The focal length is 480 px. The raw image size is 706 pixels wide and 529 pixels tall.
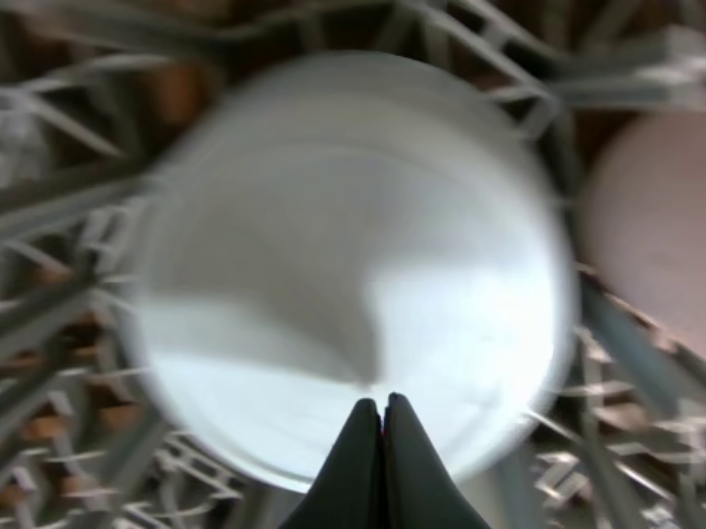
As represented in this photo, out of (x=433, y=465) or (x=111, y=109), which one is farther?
(x=111, y=109)

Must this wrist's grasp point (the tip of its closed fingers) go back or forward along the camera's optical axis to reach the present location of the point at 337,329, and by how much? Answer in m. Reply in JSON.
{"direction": "forward", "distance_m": 0.019}

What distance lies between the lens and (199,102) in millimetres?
176

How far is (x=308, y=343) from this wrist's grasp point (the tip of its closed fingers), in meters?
0.030

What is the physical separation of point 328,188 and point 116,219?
11.4cm

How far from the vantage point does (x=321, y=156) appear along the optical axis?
4.26 inches

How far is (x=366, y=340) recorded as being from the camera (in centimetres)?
11.4

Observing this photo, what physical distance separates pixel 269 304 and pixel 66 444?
172mm

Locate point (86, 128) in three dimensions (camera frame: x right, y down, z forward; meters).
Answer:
(-0.097, -0.050, 0.177)

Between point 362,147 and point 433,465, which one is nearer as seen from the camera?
point 433,465

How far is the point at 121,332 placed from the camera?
0.204 metres

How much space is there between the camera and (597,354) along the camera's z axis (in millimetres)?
178

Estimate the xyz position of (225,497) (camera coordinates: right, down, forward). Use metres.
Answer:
(-0.059, 0.109, 0.226)

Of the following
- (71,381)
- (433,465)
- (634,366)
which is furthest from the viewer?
(71,381)

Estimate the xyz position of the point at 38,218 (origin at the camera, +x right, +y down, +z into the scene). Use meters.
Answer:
(-0.081, -0.012, 0.126)

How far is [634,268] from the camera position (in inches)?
5.26

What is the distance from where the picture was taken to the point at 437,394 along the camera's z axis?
118 mm

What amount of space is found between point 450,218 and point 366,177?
0.070 ft

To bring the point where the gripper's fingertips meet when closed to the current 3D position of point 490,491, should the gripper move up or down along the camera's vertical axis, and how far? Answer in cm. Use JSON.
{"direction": "down", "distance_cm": 3.7}

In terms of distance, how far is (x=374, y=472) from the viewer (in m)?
0.069

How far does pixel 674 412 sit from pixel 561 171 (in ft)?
0.282

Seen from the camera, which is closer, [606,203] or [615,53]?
[615,53]

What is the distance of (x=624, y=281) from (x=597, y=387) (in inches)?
2.29

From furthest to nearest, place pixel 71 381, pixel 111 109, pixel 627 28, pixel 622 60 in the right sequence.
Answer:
pixel 71 381 → pixel 111 109 → pixel 627 28 → pixel 622 60

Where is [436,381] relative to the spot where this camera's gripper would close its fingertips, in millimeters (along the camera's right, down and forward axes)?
(17, -6, 22)

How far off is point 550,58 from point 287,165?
10.0 centimetres

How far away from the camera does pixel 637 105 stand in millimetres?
103
